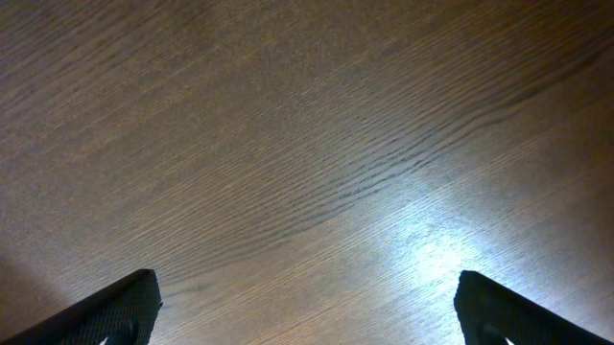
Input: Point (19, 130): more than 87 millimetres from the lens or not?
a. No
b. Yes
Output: b
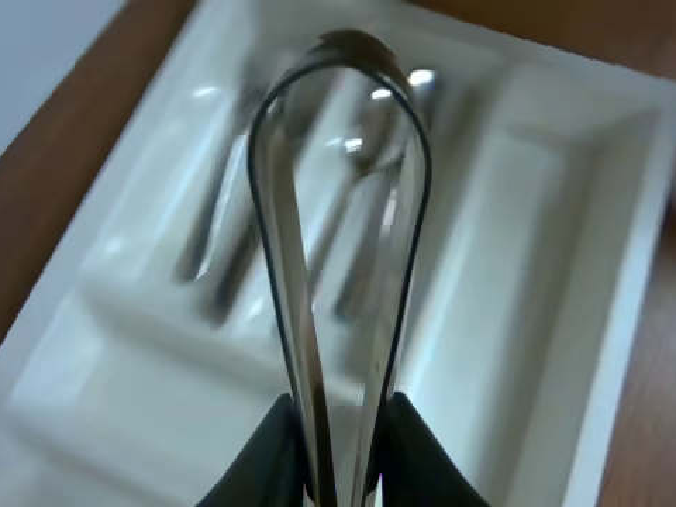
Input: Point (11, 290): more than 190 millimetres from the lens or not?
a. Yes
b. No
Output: a
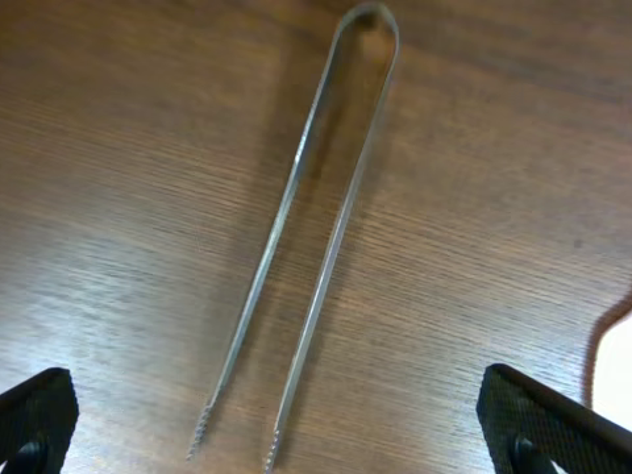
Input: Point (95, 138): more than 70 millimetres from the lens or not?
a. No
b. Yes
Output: b
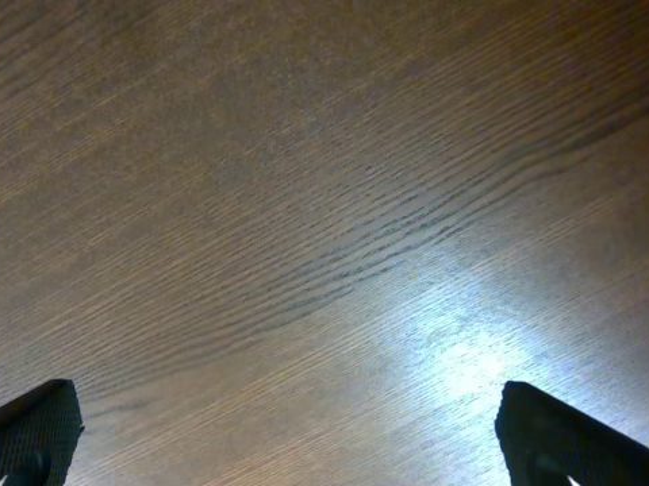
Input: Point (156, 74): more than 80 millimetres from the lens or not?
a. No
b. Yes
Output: b
